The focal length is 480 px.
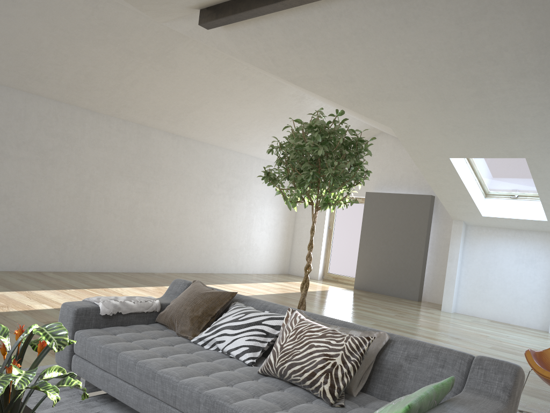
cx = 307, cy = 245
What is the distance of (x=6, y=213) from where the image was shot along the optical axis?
7292 millimetres

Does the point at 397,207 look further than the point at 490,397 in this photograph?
Yes

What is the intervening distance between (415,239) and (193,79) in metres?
5.40

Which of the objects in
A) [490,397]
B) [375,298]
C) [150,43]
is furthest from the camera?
[375,298]

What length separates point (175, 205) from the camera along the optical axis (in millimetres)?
9649

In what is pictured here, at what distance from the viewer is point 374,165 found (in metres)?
11.2

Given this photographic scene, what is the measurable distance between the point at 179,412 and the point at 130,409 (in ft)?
2.41

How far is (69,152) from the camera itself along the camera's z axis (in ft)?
25.9

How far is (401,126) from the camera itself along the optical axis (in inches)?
262

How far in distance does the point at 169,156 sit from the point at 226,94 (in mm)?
1885

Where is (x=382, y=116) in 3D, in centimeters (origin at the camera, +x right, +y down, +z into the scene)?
(102, -179, 658)

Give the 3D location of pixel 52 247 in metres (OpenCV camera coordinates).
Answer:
(-4.22, 0.03, 7.88)

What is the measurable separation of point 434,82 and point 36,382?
524cm

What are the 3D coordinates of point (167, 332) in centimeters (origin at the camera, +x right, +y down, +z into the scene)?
(-91, 56, 309)

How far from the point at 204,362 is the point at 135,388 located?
0.37 meters

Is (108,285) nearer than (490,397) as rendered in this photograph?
No

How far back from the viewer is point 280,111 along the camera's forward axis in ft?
30.5

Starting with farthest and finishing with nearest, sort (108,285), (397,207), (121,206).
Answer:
(397,207) > (121,206) > (108,285)

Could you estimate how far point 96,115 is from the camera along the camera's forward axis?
8.20 metres

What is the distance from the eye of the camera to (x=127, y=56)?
6.90 metres

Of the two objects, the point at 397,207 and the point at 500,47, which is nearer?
the point at 500,47

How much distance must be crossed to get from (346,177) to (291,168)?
0.37 metres

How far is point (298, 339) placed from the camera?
2.35m
